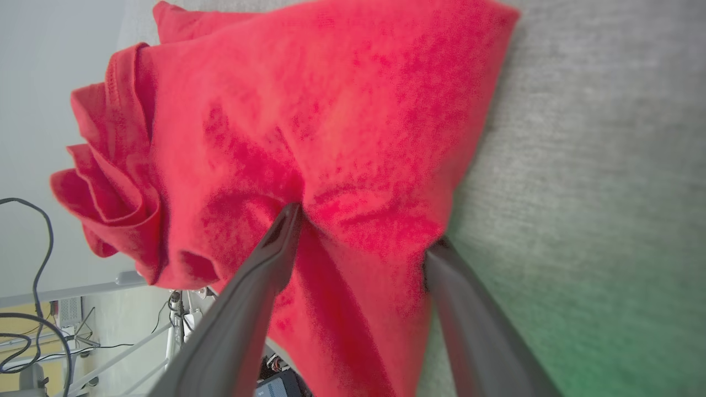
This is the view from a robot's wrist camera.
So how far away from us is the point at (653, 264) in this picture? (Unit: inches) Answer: 2.1
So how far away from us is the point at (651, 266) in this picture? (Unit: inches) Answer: 2.2
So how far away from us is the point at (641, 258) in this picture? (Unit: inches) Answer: 2.2
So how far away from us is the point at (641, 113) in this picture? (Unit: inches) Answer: 2.1
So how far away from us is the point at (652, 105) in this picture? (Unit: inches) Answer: 2.1
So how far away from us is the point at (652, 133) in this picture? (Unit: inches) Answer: 2.1
